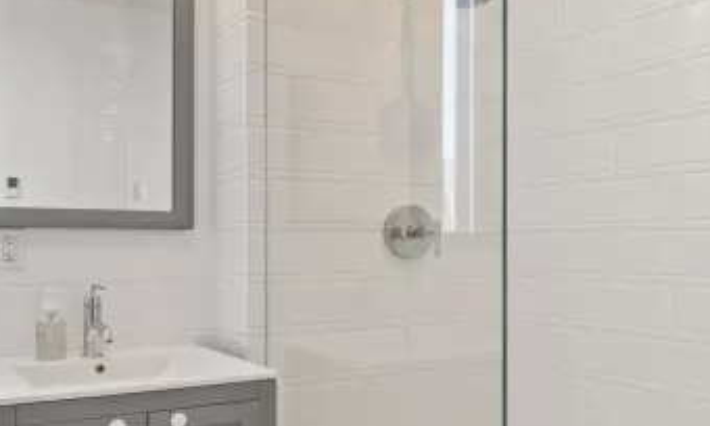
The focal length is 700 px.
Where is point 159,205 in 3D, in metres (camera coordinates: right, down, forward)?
(-0.53, -0.02, 1.83)

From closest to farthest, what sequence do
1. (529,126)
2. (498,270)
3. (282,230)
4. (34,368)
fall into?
(498,270) < (34,368) < (282,230) < (529,126)

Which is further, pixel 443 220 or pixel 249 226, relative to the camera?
pixel 249 226

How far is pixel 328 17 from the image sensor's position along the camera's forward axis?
1.74 metres

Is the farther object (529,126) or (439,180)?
(529,126)

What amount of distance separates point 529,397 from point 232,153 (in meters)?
1.16

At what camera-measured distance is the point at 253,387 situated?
152cm

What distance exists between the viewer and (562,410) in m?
2.15

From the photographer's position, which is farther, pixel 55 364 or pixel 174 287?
pixel 174 287

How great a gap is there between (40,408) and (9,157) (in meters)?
0.69

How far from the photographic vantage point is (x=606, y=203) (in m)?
2.07

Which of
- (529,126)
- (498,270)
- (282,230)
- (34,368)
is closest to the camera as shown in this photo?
(498,270)

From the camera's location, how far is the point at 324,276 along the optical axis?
1732mm

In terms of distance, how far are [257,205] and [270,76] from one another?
13.3 inches

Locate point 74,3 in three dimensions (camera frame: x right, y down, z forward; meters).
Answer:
(-0.73, -0.55, 1.75)

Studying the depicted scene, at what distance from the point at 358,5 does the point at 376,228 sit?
1.70 ft

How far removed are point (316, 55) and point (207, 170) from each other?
0.43 metres

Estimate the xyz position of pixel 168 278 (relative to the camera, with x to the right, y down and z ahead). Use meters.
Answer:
(-0.51, 0.18, 1.83)

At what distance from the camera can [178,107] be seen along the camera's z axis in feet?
6.14

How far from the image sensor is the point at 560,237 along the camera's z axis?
2.18m

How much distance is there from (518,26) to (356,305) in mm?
1086

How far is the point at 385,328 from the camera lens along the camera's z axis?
5.26 feet

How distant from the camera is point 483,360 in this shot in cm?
137
